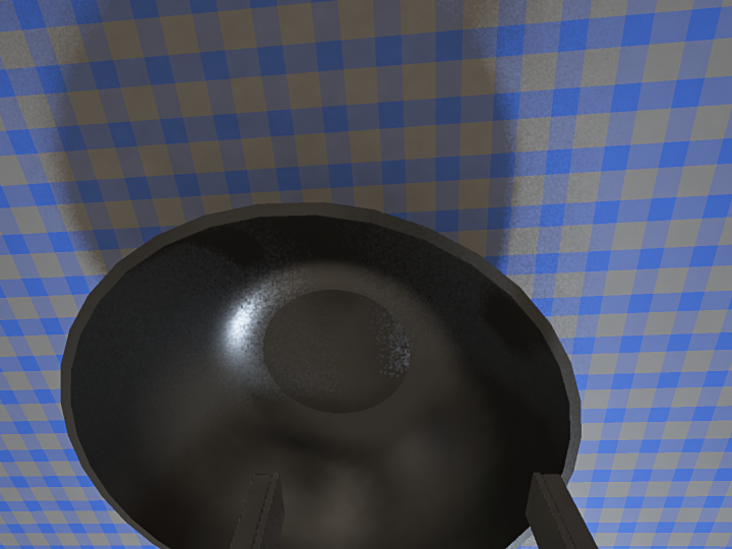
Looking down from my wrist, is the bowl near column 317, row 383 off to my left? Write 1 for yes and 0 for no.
1
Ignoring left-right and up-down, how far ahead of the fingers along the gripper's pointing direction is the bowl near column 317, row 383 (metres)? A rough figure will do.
0.06 metres
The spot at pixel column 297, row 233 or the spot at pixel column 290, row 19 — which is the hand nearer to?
the spot at pixel column 297, row 233
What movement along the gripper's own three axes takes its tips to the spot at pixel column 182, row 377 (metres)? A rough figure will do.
left by 0.08 metres, up by 0.01 metres, forward by 0.04 metres
